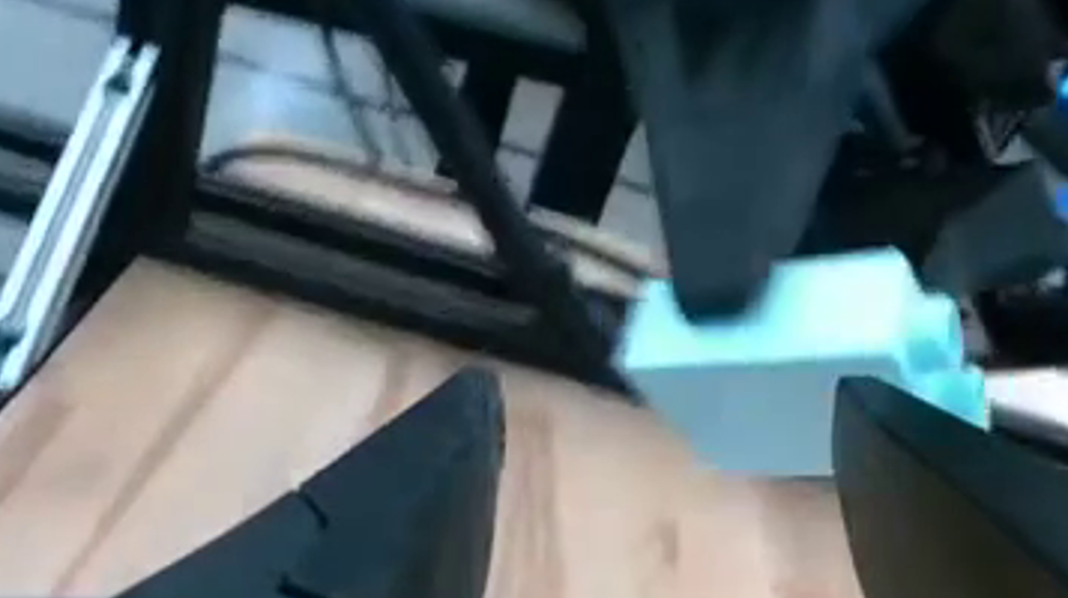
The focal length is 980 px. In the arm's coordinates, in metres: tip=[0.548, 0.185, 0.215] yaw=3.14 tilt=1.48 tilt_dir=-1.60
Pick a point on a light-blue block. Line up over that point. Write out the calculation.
Light-blue block: at (740, 375)
Going straight down, the gripper lands: below the image
Gap right in the image ≈ 0.012 m
Gap up in the image ≈ 0.016 m
Image right, in the arm's axes = (cos(yaw), sin(yaw)) = (cos(3.14), sin(3.14)) = (-1.000, 0.002)
Image up, in the arm's axes = (-sin(yaw), cos(yaw)) = (-0.002, -1.000)
Move = gap right × image right + gap up × image up = 0.012 × (-1.000, 0.002) + 0.016 × (-0.002, -1.000) = (-0.012, -0.016) m
New position = tip + move = (0.548, 0.185) + (-0.012, -0.016) = (0.536, 0.169) m
Length of the move = √((-0.012)² + (-0.016)²) = 0.02000 m
Lined up before the move (within 0.02 m)? 0.02000 ≥ 0.02, so no
